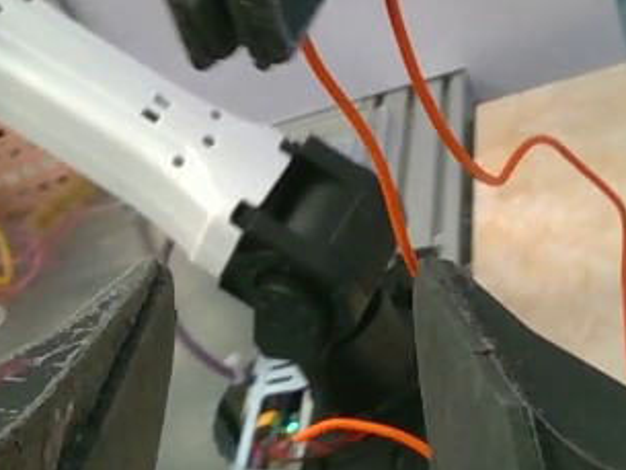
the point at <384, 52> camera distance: 72 cm.
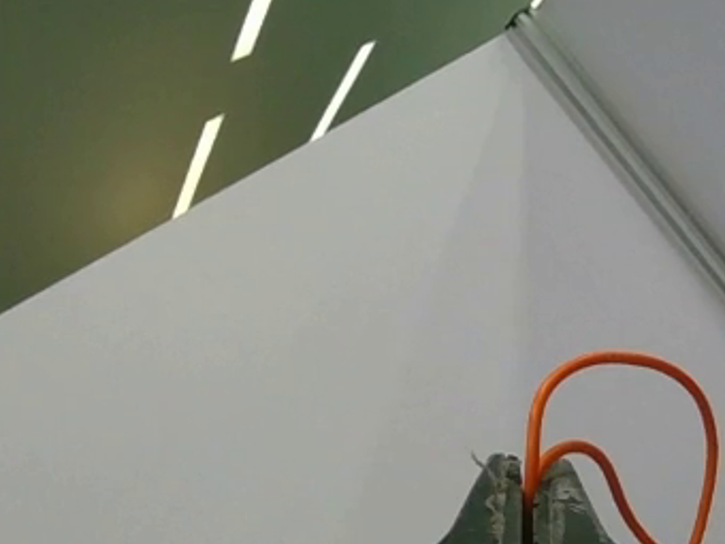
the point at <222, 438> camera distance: 76 cm.
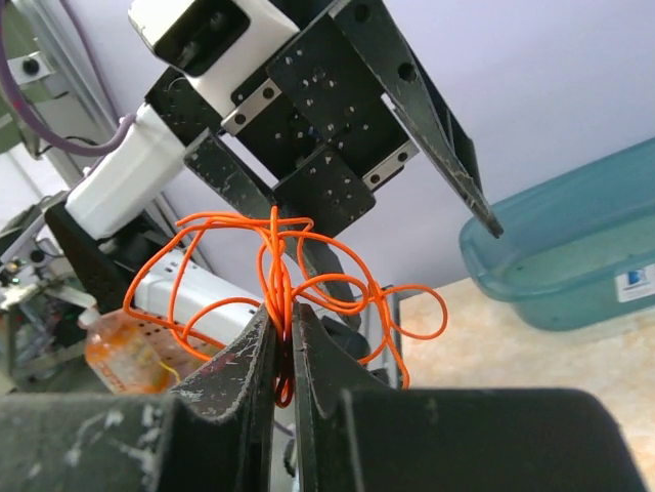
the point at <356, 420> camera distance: 4 cm.
